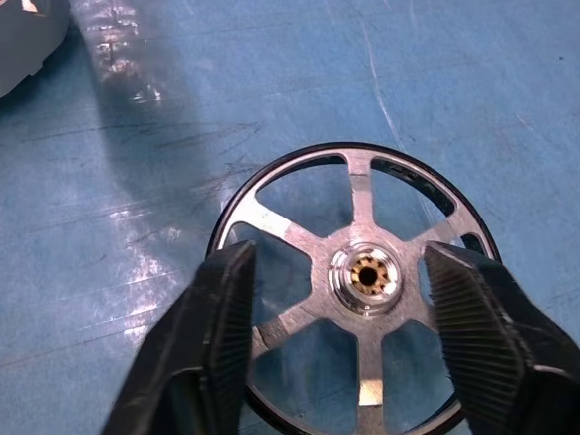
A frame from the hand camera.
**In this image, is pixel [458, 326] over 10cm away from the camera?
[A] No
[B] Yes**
[A]

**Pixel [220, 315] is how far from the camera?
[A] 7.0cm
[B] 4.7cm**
[A]

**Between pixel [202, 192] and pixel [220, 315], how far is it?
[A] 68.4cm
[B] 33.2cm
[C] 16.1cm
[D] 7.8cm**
[D]

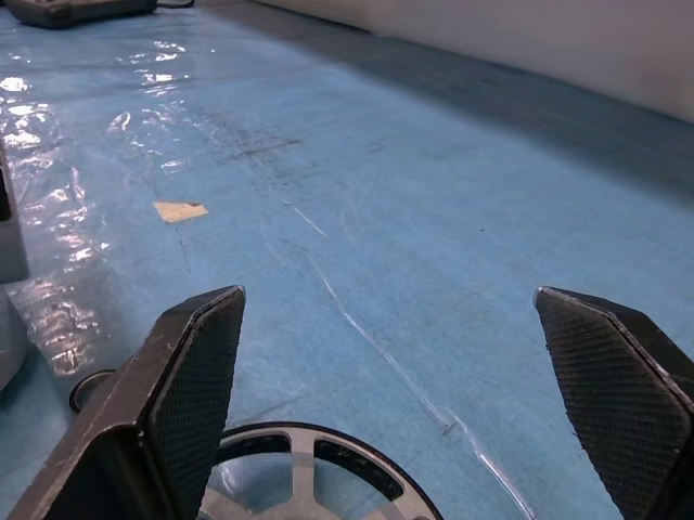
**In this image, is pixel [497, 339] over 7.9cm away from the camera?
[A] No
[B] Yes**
[B]

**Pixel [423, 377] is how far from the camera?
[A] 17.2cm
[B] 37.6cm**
[A]

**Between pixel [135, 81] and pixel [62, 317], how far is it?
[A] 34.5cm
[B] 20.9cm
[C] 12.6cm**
[A]

